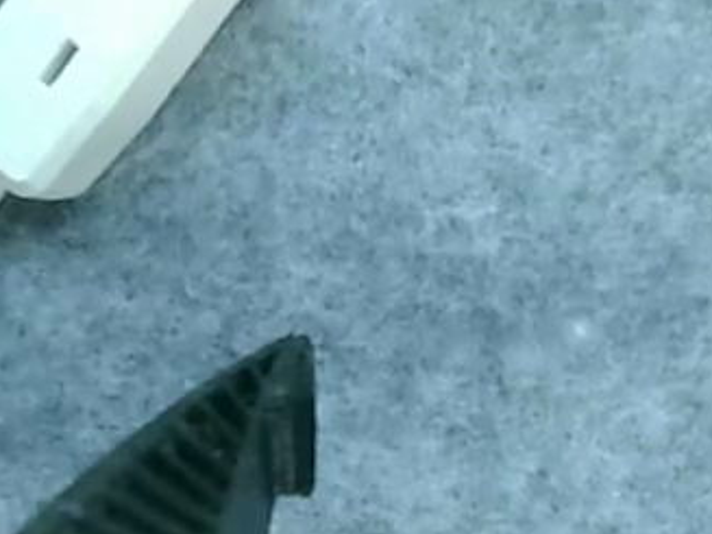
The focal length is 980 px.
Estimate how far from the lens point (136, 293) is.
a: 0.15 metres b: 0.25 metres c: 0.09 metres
a: 0.15 metres
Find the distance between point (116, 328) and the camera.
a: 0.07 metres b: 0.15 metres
b: 0.15 metres
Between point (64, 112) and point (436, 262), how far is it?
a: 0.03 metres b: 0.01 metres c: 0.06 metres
c: 0.06 metres
